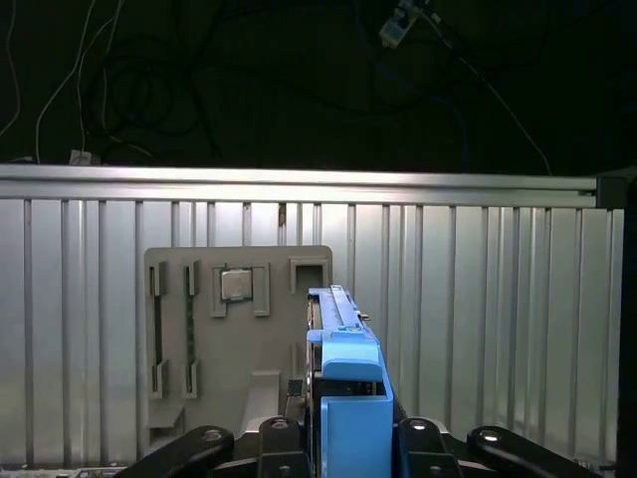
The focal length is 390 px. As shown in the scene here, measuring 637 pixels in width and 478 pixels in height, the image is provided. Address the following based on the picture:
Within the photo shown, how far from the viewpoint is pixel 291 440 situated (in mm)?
100

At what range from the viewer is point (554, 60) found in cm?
132.3

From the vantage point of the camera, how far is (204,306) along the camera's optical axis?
1.419 feet

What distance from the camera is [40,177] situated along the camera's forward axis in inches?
16.67

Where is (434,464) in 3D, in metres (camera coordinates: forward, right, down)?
(0.091, 0.027, 0.051)

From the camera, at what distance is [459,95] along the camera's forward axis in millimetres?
1302

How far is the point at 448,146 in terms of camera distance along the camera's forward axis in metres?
1.309

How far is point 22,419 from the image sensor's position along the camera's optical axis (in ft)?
1.410

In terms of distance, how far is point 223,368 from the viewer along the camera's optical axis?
0.437 metres

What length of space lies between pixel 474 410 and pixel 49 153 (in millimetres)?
1359

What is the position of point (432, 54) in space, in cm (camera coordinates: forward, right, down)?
(128.7, 37.5, -62.6)

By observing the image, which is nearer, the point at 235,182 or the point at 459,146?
the point at 235,182

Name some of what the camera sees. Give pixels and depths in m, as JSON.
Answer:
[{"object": "grey parts fixture", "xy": [240, 329], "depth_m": 0.436}, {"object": "disk", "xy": [344, 343], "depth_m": 0.124}]

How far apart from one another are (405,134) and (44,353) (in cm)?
115.2

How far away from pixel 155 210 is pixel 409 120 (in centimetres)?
105.1

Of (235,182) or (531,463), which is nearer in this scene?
(531,463)

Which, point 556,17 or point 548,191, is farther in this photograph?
point 556,17

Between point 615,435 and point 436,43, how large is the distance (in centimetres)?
120.6
